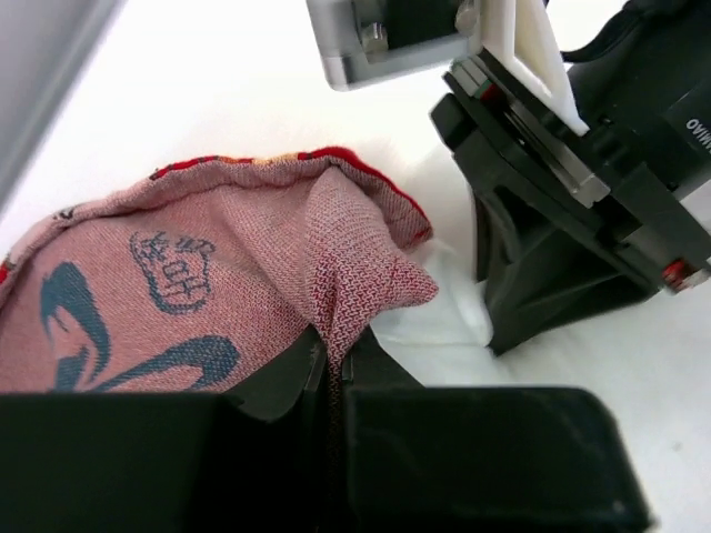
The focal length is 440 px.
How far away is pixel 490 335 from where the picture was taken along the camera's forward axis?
0.202m

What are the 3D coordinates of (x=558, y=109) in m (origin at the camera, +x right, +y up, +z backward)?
(0.051, 0.039, -0.105)

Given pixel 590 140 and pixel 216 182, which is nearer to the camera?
pixel 590 140

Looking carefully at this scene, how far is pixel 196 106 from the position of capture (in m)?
0.362

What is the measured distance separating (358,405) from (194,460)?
0.042ft

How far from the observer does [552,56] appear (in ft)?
0.342

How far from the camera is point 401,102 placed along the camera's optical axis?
331 mm

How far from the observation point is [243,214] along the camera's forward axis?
0.192m

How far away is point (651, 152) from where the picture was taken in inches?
4.44

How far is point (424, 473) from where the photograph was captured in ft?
0.097

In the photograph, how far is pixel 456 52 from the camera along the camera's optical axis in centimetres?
10.0

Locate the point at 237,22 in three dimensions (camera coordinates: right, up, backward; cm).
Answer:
(-9.5, 20.3, -35.2)

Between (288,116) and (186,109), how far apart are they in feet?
0.300

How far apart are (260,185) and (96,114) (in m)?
0.272

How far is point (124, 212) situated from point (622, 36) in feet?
0.744

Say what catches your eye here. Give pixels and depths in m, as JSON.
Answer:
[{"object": "pillowcase", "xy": [239, 289], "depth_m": 0.181}]

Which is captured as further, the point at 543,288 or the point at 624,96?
the point at 543,288

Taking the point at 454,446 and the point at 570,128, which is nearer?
the point at 454,446
